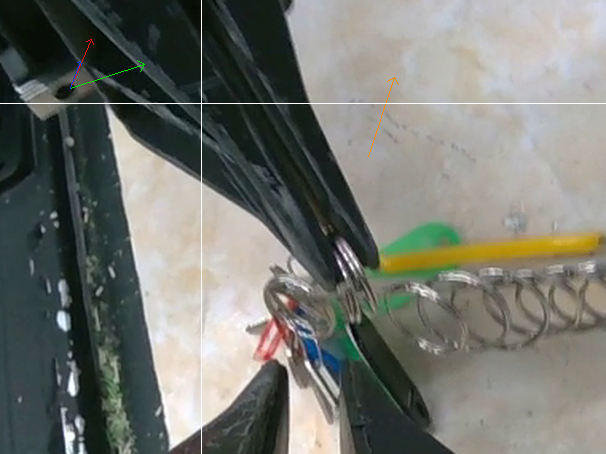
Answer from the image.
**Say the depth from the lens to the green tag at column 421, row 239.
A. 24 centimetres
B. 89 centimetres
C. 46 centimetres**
A.

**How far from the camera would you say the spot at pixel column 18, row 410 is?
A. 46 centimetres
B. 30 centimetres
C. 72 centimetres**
B.

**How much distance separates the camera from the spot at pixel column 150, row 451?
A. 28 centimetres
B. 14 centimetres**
A.

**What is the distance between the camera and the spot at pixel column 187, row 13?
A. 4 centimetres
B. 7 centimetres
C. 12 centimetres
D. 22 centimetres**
C.

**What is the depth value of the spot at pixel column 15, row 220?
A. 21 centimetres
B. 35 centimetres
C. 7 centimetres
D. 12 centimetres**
B.

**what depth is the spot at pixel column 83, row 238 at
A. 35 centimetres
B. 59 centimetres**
A.

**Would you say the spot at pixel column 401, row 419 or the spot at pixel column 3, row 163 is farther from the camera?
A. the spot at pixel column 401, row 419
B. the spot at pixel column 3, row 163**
B.

